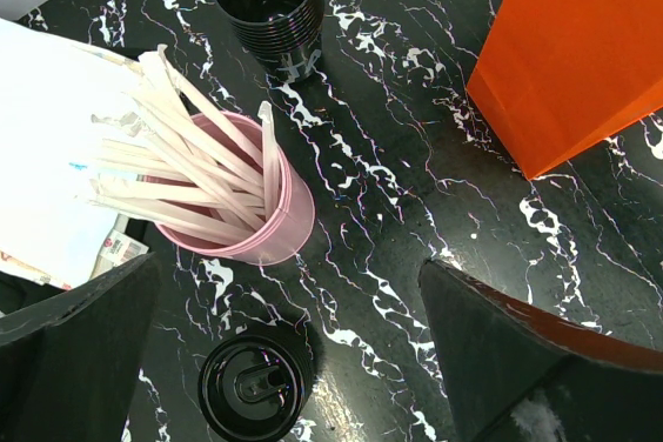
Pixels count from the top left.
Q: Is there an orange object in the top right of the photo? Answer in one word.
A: Yes
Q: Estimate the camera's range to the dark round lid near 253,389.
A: 0.389 m.
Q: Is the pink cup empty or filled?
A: Filled with wrapped sticks
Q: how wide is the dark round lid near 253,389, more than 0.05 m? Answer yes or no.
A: Yes.
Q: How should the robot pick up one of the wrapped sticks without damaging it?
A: Pinch a single one gently near its exposed end and pull it out slowly along its length.
